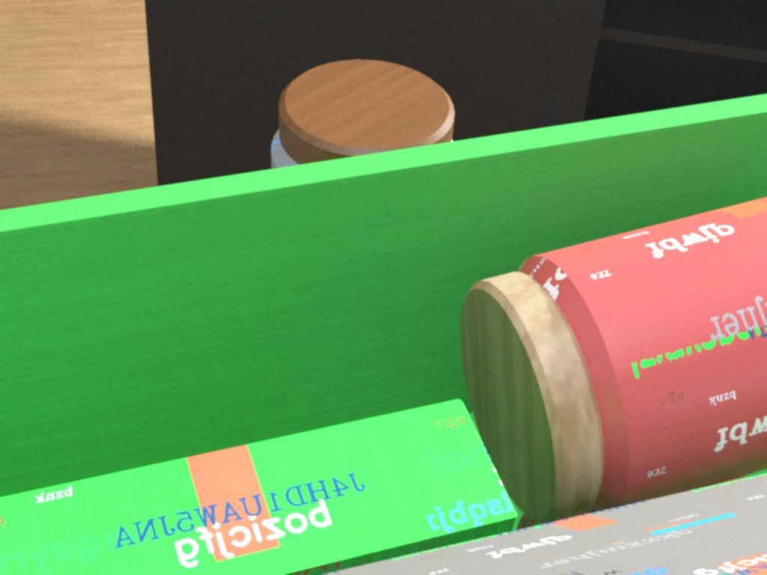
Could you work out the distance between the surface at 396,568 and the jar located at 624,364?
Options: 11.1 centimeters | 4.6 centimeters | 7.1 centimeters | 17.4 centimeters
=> 11.1 centimeters
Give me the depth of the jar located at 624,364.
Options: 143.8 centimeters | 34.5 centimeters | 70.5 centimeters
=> 34.5 centimeters
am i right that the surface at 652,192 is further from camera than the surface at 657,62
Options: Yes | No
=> No
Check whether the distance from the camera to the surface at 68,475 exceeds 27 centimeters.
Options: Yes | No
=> Yes
